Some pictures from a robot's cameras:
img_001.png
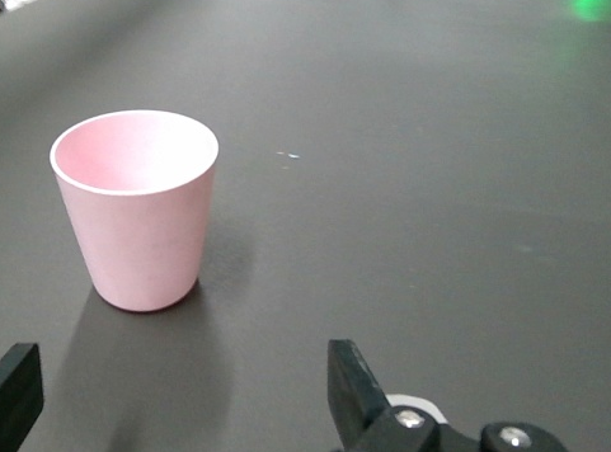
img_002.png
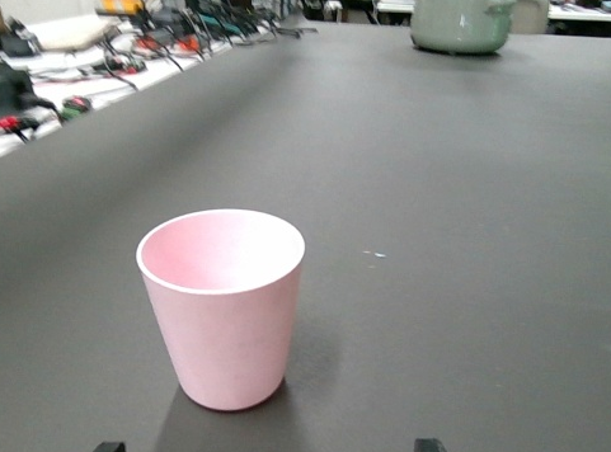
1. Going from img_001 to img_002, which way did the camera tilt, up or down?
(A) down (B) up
(B)
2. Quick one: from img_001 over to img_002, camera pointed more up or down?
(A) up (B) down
(A)
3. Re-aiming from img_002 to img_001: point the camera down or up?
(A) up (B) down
(B)
